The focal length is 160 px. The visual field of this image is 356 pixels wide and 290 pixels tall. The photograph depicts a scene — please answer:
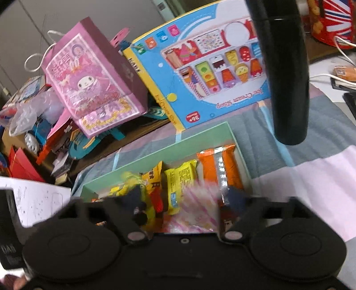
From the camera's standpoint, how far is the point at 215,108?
35.2cm

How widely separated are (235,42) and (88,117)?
0.381 metres

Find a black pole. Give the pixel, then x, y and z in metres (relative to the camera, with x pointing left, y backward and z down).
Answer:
[287,66], at (-0.120, -0.150, -0.093)

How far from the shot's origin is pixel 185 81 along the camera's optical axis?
1.005ft

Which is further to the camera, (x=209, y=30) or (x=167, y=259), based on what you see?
(x=209, y=30)

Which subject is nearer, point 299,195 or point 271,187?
point 299,195

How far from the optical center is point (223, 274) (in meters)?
0.038

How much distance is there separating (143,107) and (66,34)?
246mm

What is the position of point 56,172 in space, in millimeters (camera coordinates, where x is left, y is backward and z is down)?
(572, -570, 117)

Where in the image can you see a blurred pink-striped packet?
[197, 200]

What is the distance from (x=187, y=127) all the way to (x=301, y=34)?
310 millimetres

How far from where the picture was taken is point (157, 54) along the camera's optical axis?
26.4cm

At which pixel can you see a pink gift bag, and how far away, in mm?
(93, 82), 295 mm

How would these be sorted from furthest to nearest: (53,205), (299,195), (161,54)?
1. (53,205)
2. (161,54)
3. (299,195)

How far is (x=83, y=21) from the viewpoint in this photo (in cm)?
19.1

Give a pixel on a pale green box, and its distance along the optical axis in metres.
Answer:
(155, 153), 0.295 metres

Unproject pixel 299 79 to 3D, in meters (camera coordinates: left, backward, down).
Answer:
(-0.141, -0.154, -0.082)

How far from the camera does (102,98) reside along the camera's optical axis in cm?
33.2

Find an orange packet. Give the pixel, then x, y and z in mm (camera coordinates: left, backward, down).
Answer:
(219,169), at (-52, -244, 35)

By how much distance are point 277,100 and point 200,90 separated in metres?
0.164

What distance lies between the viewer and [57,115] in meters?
0.530

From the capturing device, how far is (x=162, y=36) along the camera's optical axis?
0.789 ft
